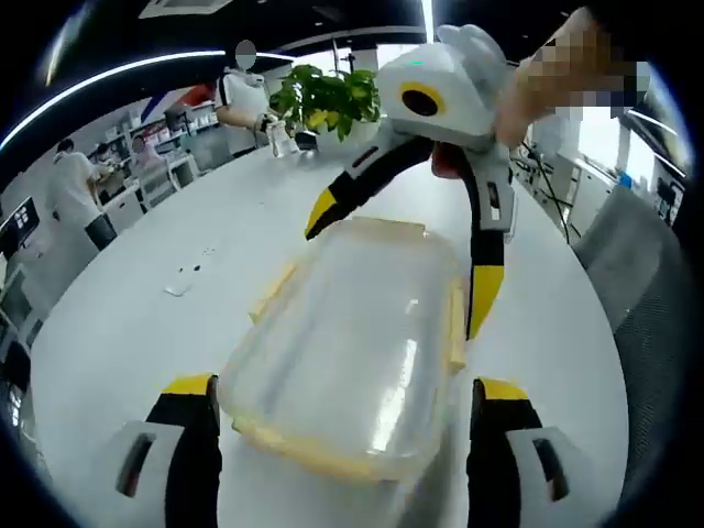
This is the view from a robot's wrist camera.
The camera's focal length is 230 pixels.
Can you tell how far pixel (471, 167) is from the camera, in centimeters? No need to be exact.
13 cm
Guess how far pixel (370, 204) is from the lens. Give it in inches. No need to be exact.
15 in
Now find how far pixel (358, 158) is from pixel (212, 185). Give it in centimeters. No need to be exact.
68 cm
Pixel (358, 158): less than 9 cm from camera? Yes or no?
no
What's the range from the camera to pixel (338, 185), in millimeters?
191 mm
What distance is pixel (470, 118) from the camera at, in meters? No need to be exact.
0.10 m
